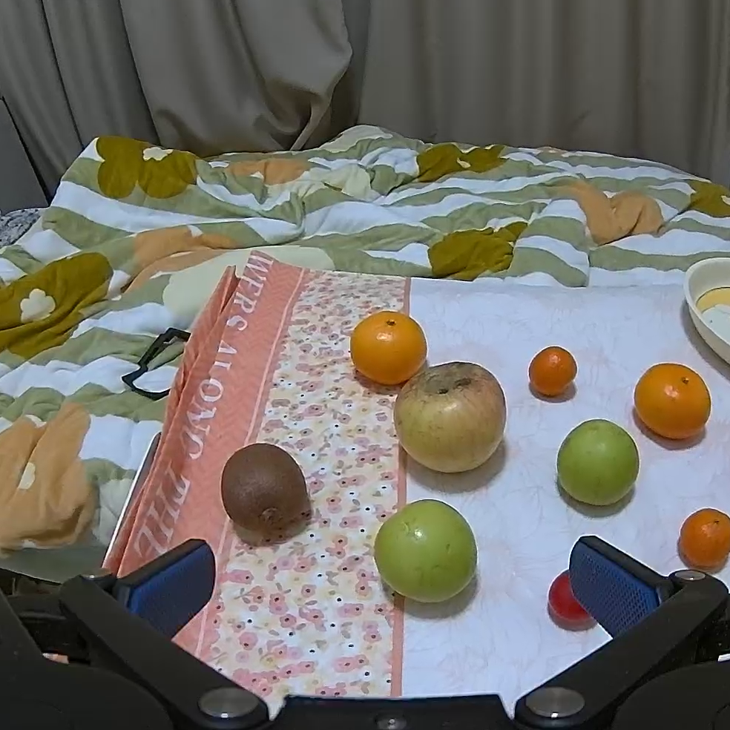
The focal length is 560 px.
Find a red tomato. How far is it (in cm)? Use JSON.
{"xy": [565, 619], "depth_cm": 27.9}
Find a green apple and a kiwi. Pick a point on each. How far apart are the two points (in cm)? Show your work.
Green apple: at (425, 551), depth: about 27.7 cm
Kiwi: at (264, 491), depth: about 32.3 cm
Gap in the image plane: about 9.6 cm
Depth gap = 32.3 - 27.7 = 4.6 cm
Total distance = sqrt(gap in the image plane^2 + depth gap^2) = sqrt(9.6^2 + 4.6^2) = 10.6 cm
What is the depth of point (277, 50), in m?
1.162
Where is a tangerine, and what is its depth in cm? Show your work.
Pixel: (388, 344)
Opposite edges: (350, 347), (426, 347)
Span in pixels = 426 - 350 = 76 px
True span: about 5.7 cm
Distance from the camera = focal length * true span / span in pixels = 560 * 5.7 / 76 = 42.0 cm
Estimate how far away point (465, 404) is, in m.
0.331
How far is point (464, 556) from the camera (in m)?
0.282
